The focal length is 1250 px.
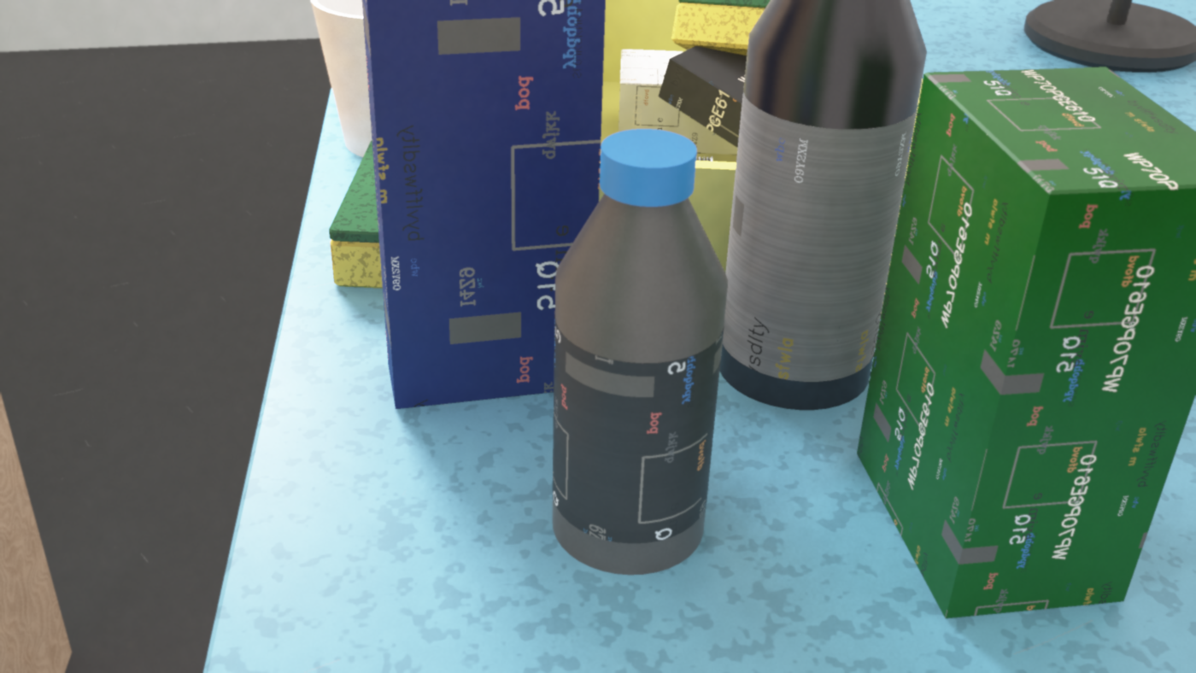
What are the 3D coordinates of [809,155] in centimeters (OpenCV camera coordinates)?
(8.1, -6.9, 47.6)

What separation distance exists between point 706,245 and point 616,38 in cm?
46.5

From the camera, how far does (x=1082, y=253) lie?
1.178ft

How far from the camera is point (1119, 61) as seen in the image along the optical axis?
35.47 inches

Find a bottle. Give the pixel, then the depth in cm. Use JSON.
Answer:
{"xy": [636, 363], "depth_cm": 40.0}

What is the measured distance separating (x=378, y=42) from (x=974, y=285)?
8.71 inches

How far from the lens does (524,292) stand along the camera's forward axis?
1.681 ft

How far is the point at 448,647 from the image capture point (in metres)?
0.416

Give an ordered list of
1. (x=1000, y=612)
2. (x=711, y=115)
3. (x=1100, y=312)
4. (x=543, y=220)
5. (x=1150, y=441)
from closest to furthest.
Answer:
(x=1100, y=312)
(x=1150, y=441)
(x=1000, y=612)
(x=543, y=220)
(x=711, y=115)

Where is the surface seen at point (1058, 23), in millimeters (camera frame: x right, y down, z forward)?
(347, -236, 942)

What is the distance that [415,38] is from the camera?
0.446m

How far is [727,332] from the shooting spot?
54.5cm

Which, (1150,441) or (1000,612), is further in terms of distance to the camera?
(1000,612)

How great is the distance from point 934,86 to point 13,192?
221.5cm

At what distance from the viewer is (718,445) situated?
51.5 cm

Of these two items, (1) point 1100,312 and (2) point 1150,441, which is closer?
(1) point 1100,312

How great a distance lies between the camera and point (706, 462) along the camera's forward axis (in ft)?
1.450

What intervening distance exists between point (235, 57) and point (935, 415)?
8.983 feet
